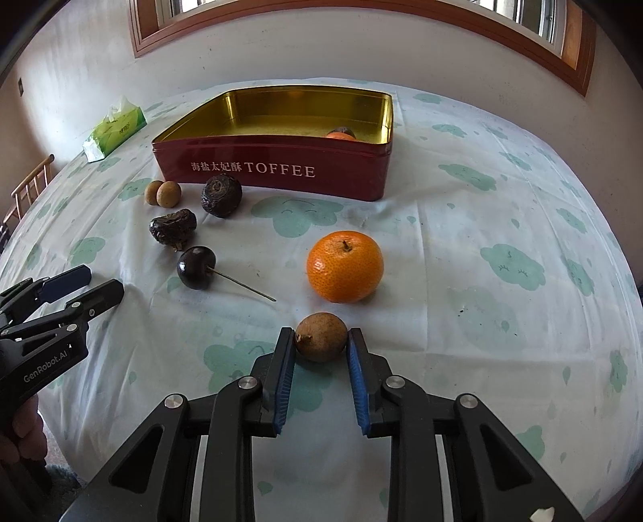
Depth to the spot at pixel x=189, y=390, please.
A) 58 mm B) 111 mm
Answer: B
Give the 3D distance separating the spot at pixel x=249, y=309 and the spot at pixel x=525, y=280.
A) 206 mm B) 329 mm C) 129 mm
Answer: A
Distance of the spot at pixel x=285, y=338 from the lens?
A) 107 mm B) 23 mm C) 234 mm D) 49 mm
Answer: A
